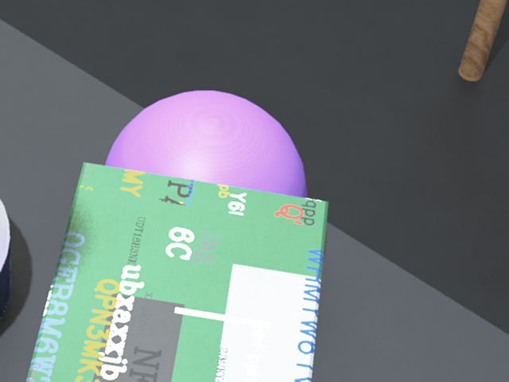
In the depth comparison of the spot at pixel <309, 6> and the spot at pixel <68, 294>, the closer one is the spot at pixel <68, 294>.
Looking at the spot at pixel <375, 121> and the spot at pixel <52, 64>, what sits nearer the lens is the spot at pixel <52, 64>.
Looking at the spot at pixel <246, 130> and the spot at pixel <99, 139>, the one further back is the spot at pixel <99, 139>.
